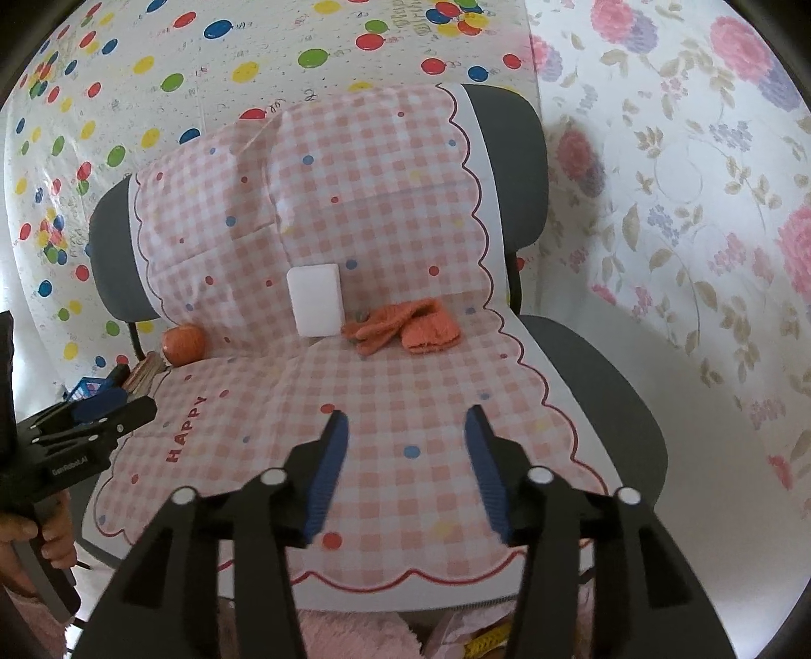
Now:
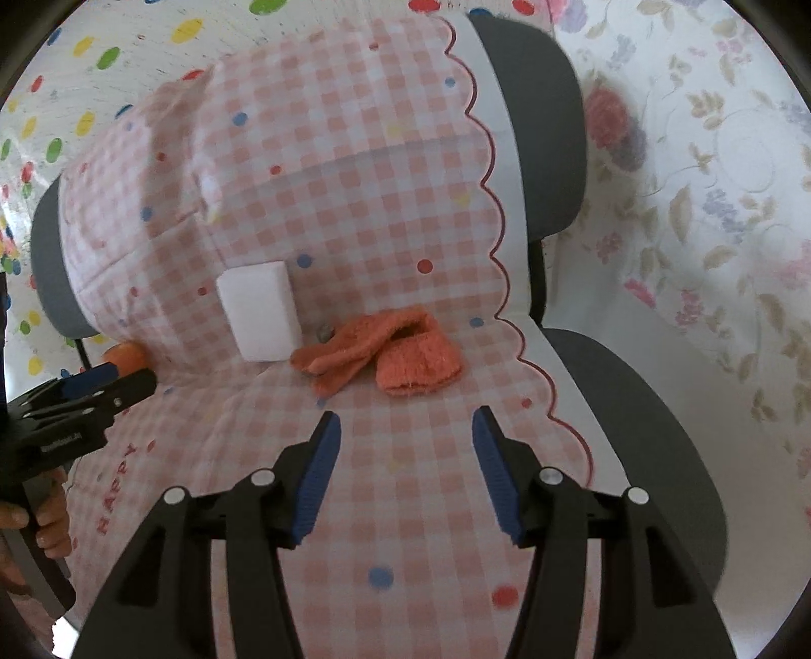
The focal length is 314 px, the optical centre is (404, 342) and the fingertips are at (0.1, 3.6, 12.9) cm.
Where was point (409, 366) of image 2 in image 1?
[425, 332]
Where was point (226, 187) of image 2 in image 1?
[297, 208]
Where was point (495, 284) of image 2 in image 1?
[483, 283]
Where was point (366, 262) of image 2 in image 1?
[394, 266]
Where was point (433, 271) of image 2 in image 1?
[439, 274]
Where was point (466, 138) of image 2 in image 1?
[462, 182]
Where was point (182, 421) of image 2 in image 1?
[252, 375]
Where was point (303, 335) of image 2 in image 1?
[345, 319]
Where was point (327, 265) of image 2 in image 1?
[367, 267]
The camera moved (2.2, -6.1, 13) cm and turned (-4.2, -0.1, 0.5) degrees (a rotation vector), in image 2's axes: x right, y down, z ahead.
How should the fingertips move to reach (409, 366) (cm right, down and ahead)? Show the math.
Match in image 1: (425, 332)
Lens distortion: small
With the camera's turn undone = (425, 332) rotated by (4.2, 0.1, -0.5) degrees = (425, 309)
Disparity in y = 309 - 366 = -57 px
Pixels from centre = 309 - 342 = -33 px
Depth = (focal length * move down - pixels from centre * move ahead) / disparity = (314 * (-6.1) - (-33) * 13) / (-57) = (-1915.4 - (-429)) / (-57) = -1486.4 / (-57) = 26.1 cm
Right of the camera = (x - centre x) * depth / focal length = (409 - 404) * 26.1 / 314 = 0.4 cm
Down from the camera = (y - centre y) * depth / focal length = (366 - 342) * 26.1 / 314 = 2.0 cm
From the fingertips = (right, down, depth) - fingertips = (0.4, 2.0, 26.1) - (0.1, 3.6, 12.9) = (0.3, -1.6, 13.2) cm
Between the fingers? no
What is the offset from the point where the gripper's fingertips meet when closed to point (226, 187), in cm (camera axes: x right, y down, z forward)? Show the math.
Match in image 1: (297, 208)
Lens distortion: too large to triangulate
Depth: about 23.3 cm
Right of the camera: about -16.7 cm
Down from the camera: about -14.5 cm
From the fingertips = (right, down, depth) - fingertips = (-16.7, -14.5, 23.3) - (0.1, 3.6, 12.9) = (-16.8, -18.1, 10.4) cm
Between the fingers? no
